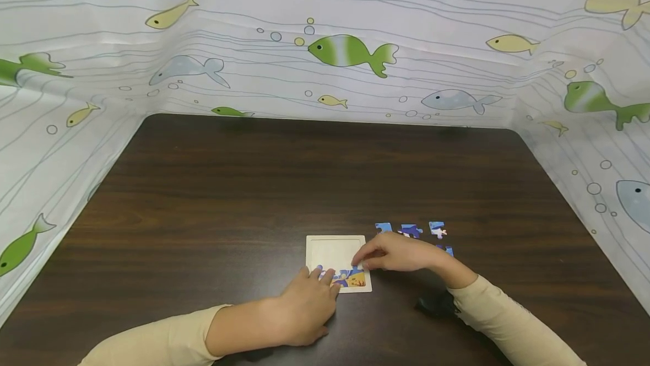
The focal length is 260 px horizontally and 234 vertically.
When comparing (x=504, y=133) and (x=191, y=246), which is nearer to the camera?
(x=191, y=246)

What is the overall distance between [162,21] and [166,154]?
0.297m

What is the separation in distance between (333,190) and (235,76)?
343mm

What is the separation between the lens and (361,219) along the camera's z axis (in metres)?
0.510

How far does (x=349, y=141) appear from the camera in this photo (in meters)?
0.661

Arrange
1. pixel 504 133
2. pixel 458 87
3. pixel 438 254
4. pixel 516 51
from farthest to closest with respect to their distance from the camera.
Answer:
pixel 504 133, pixel 458 87, pixel 516 51, pixel 438 254

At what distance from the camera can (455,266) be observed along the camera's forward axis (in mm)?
354

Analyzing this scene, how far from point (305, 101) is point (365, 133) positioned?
7.63 inches

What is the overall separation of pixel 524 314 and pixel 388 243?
0.199 m

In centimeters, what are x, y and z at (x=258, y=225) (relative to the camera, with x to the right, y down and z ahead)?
(-12.5, 9.0, 49.1)

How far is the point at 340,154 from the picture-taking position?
624 millimetres

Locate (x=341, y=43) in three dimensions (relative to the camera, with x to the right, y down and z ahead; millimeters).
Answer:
(31, -296, 480)

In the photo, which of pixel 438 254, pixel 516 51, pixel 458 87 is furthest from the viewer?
pixel 458 87

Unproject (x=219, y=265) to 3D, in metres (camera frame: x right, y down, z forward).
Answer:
(-0.175, 0.153, 0.437)

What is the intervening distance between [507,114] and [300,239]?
2.082 ft

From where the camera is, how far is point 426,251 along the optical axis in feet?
1.202

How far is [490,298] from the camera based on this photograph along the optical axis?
1.096ft

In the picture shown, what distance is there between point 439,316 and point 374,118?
1.562 feet

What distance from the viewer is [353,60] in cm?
51.1

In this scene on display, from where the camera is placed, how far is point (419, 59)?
1.577ft

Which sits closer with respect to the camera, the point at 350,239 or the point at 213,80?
the point at 350,239

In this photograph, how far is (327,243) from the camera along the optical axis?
46.4 centimetres

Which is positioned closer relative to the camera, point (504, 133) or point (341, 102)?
point (341, 102)
